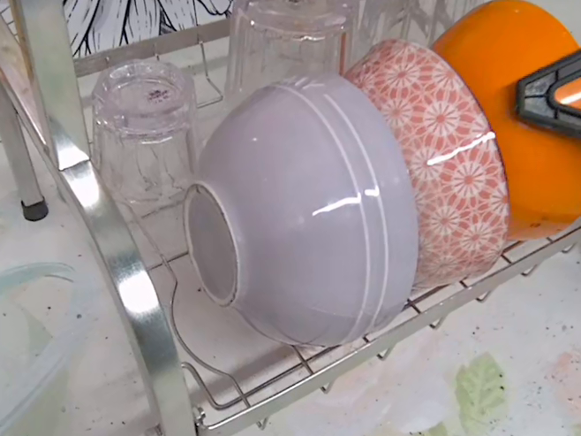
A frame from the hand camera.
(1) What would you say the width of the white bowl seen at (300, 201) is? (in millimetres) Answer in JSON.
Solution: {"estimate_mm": 95}
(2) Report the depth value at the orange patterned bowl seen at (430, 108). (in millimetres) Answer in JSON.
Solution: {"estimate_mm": 244}
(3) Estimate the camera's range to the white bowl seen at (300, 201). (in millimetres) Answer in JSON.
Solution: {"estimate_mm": 221}
